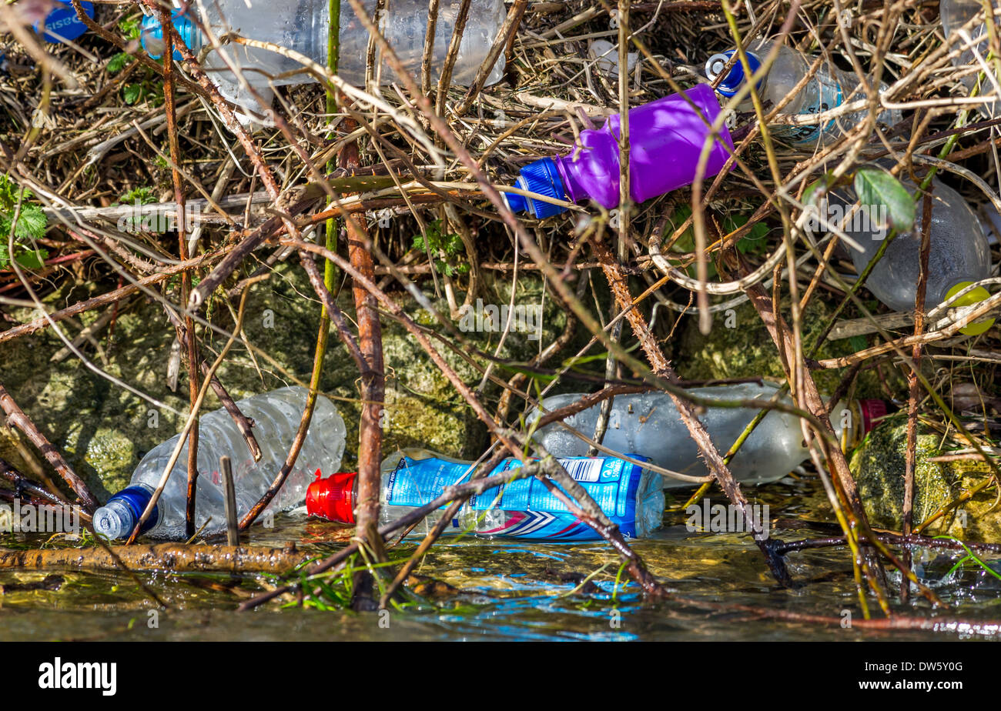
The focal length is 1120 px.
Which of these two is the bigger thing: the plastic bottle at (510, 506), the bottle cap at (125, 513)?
the plastic bottle
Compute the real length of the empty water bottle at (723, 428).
23.9 centimeters
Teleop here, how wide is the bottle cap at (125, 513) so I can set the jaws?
2.4 centimeters
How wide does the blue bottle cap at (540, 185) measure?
3.1 centimeters
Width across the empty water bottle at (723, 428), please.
6.8 centimeters
